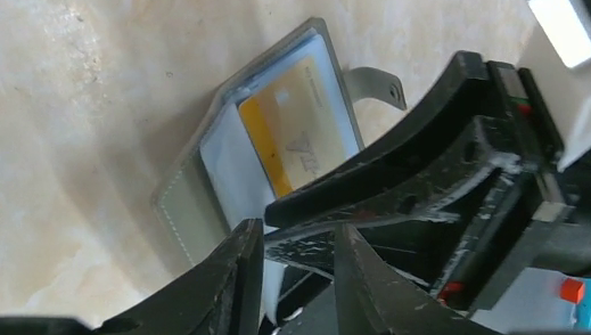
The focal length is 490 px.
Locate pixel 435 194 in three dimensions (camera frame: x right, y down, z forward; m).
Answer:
(0.050, 0.010, 0.177)

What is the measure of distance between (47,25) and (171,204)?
0.089 metres

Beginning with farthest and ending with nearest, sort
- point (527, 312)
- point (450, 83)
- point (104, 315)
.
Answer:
point (527, 312) → point (104, 315) → point (450, 83)

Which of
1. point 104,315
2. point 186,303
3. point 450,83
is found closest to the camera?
point 186,303

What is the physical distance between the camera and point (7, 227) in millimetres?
184

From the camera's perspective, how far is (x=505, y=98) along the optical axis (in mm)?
178

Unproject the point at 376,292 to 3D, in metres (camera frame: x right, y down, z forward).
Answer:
(0.015, 0.023, 0.090)

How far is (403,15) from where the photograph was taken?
0.335 meters

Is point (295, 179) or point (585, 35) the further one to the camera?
point (295, 179)

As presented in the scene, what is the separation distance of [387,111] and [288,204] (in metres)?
0.140

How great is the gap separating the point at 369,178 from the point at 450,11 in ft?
0.721

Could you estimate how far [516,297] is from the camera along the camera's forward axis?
1.999 ft

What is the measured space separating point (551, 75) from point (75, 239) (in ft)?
0.637

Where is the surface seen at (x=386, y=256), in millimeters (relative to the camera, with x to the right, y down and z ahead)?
(39, 39, 212)

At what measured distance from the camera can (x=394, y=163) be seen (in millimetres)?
213

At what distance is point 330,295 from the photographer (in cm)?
33.8

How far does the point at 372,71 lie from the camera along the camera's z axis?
0.301 m

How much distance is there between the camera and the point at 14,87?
177 millimetres

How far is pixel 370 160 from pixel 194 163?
8.0 cm

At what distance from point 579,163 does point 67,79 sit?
0.659 ft

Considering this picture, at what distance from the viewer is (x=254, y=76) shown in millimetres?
239

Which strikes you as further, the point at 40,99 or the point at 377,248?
the point at 377,248

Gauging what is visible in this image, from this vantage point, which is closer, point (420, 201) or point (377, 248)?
point (420, 201)
